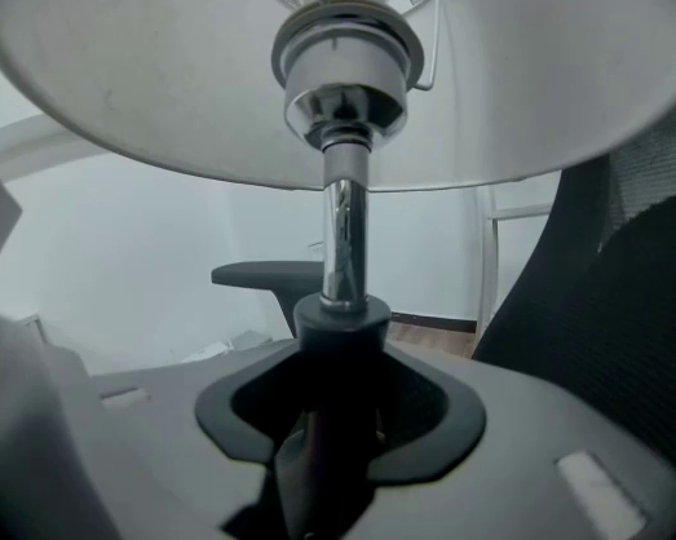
Question: How far are the spot at 442,220 and the spot at 229,221 from each other, in inches?
Answer: 38.7

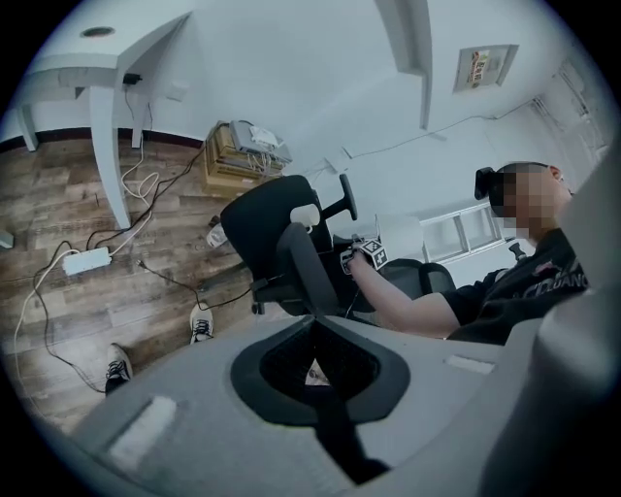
Question: How far are the spot at 213,234 and the spot at 212,164 from each other, in inches?
Answer: 15.5

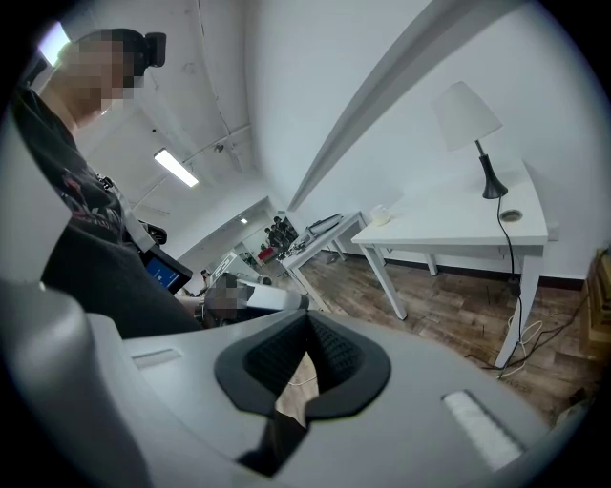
Question: How far are the spot at 326,211 and the spot at 421,157 from each other, in inches?
Answer: 60.8

